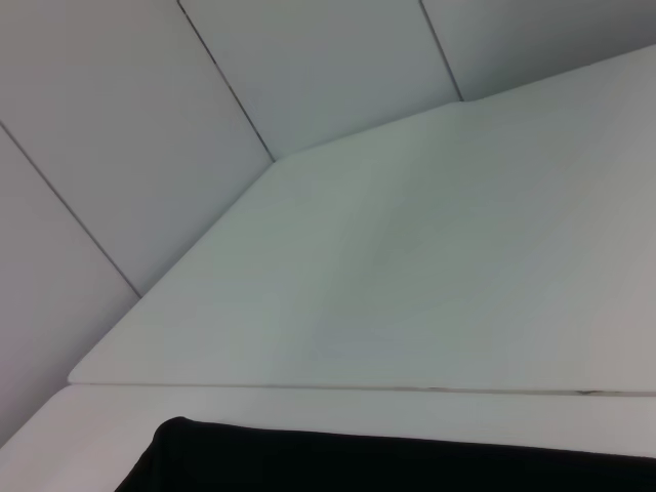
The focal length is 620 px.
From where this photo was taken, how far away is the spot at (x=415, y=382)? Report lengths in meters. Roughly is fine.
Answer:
~0.49 meters
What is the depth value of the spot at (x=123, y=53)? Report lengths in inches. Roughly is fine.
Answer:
~40 inches
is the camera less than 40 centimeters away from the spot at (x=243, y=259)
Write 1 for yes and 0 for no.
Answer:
0
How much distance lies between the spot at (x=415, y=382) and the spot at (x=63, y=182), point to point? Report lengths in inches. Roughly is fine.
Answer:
~26 inches
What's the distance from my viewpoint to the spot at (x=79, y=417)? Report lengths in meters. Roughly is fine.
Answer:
~0.74 meters
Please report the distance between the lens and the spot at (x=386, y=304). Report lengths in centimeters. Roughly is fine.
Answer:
~60 centimeters
